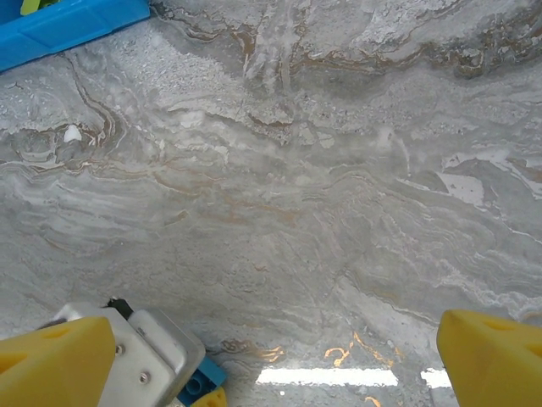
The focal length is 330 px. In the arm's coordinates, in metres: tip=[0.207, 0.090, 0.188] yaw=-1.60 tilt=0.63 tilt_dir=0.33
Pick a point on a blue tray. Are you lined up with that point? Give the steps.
Blue tray: at (69, 23)
Spot straight below the gripper: (329, 278)
Error right in the image ≈ -0.214 m
Error up in the image ≈ 0.227 m
Image right, in the arm's axes = (cos(yaw), sin(yaw)) = (cos(-1.60), sin(-1.60)) = (-0.029, -1.000)
Image up, in the arm's axes = (-sin(yaw), cos(yaw)) = (1.000, -0.029)
Move = error right × image right + error up × image up = -0.214 × (-0.029, -1.000) + 0.227 × (1.000, -0.029) = (0.233, 0.207) m
Goal = tip + move = (0.207, 0.090) + (0.233, 0.207) = (0.440, 0.297) m
Length of the move = √(0.233² + 0.207²) = 0.312 m
Lined up (within 0.02 m)? 0.312 ≥ 0.02, so no
